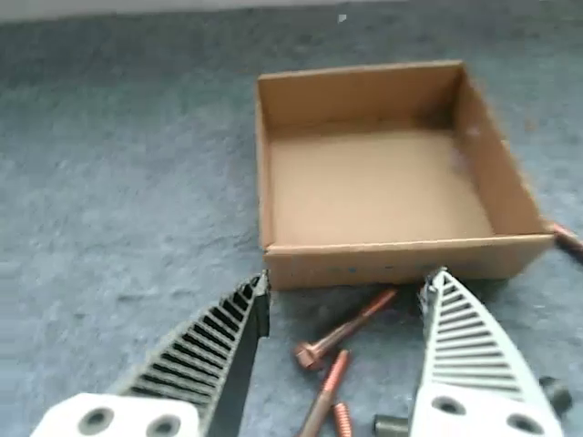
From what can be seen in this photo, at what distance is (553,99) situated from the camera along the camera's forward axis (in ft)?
1.116

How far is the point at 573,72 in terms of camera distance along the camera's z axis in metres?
0.357

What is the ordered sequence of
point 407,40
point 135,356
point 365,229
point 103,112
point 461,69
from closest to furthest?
point 135,356, point 365,229, point 461,69, point 103,112, point 407,40

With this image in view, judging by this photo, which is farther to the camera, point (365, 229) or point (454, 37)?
point (454, 37)

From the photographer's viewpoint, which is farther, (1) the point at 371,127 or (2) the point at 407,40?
(2) the point at 407,40

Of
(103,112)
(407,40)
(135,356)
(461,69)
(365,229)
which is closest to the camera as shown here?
(135,356)

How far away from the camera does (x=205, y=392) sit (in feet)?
0.277

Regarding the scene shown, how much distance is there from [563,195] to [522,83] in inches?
4.64

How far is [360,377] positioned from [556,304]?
128 millimetres

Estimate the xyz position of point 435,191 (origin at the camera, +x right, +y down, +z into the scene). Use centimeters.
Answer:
(10.4, -1.9, 29.6)

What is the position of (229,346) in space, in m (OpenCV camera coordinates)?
(-0.015, 0.031, 0.099)

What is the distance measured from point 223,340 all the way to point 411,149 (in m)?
0.258

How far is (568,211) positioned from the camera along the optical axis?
282mm

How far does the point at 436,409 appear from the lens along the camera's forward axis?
74 millimetres

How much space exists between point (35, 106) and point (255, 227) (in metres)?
0.247

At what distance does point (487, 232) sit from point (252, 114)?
206 millimetres

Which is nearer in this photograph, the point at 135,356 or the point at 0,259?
the point at 135,356

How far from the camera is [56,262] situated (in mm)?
283

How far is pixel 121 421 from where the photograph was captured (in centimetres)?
7.1

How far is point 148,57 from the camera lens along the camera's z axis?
0.400 meters

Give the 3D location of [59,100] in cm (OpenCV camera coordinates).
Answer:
(-21.0, -10.7, 37.4)

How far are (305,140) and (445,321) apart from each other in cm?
24.4

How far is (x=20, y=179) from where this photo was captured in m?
0.326
